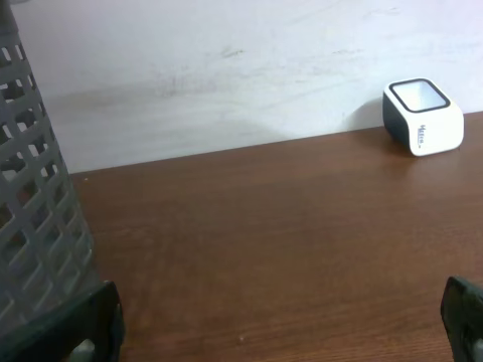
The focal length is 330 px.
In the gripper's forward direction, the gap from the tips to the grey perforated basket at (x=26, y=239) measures 0.13 m.
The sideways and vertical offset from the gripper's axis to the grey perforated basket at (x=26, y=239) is 0.20 m to the left and 0.08 m down.
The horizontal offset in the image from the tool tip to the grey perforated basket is 0.20 m to the left.
